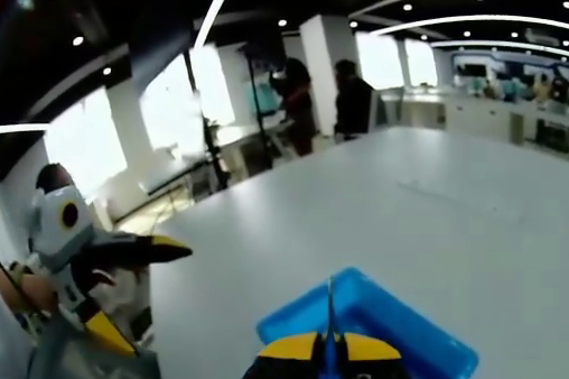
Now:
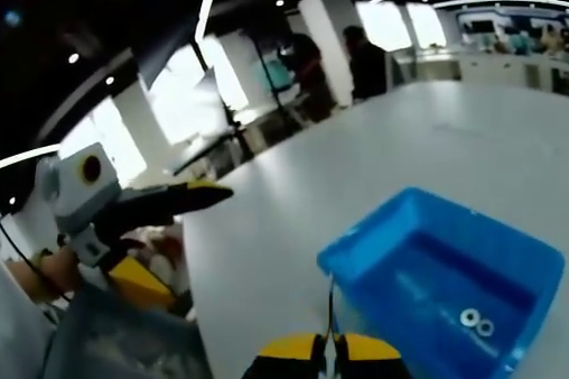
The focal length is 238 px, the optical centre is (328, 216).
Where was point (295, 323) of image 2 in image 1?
[238, 371]
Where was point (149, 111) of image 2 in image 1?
[138, 111]
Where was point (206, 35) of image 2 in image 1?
[206, 43]
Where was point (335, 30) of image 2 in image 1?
[330, 58]
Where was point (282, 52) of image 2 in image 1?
[274, 74]
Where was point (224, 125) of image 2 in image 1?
[203, 148]
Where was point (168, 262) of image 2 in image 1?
[133, 277]
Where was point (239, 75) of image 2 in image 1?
[230, 89]
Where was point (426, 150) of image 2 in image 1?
[387, 212]
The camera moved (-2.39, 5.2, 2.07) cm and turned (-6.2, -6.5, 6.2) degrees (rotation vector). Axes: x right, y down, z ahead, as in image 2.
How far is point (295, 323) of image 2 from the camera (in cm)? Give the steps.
Match in image 1: (238, 371)
Lens distortion: too large to triangulate
Estimated depth ≈ 21.5 cm
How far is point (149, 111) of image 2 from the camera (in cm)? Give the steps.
Match in image 1: (138, 111)
Lens distortion: too large to triangulate
Estimated depth ≈ 267.7 cm
